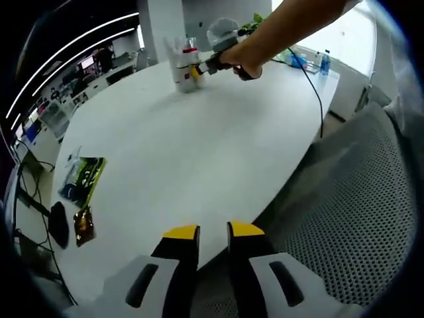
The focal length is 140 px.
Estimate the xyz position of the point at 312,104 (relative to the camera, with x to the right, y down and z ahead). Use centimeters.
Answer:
(28.7, -15.9, 31.5)

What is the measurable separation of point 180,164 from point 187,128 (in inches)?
3.43

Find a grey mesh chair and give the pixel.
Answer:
[357,213]

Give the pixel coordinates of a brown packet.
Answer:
(84, 227)

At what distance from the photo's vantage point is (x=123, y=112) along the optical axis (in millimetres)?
347

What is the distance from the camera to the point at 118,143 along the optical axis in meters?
0.25

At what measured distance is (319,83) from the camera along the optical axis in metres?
0.48

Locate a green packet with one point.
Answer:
(85, 179)

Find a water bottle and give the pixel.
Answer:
(325, 64)

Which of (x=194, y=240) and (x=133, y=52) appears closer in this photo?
(x=194, y=240)

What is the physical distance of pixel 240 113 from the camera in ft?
0.92

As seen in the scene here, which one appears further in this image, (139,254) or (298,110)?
(298,110)

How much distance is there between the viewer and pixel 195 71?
13.19 inches

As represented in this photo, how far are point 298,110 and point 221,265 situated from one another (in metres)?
0.35

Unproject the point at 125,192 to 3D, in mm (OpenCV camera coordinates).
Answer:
(-134, 50, 178)

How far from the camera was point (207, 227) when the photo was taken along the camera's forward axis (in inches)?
5.71

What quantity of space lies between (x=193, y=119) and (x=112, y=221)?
0.779 ft

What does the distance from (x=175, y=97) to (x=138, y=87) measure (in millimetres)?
312

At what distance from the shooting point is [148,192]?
177 millimetres

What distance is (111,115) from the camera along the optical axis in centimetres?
35.1

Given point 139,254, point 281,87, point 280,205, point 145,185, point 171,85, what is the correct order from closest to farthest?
point 139,254, point 280,205, point 145,185, point 281,87, point 171,85

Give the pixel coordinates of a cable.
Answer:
[318,92]
